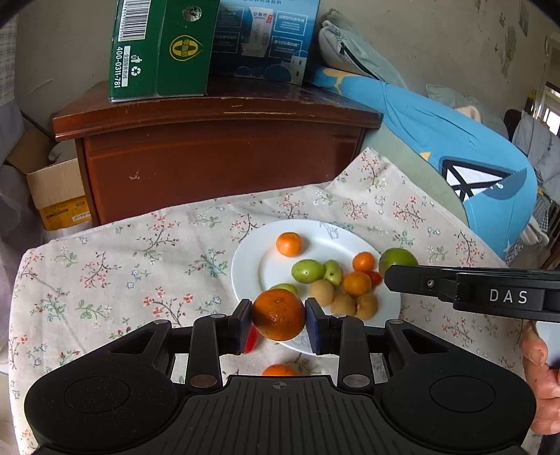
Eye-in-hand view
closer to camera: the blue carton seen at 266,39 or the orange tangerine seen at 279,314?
the orange tangerine
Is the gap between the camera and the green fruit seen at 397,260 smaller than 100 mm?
no
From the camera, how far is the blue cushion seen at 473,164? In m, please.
~0.285 m
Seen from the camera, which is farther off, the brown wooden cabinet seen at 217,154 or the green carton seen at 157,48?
the brown wooden cabinet
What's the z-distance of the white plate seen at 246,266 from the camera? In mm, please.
~295 mm
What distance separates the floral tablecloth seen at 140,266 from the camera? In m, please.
~0.276 m
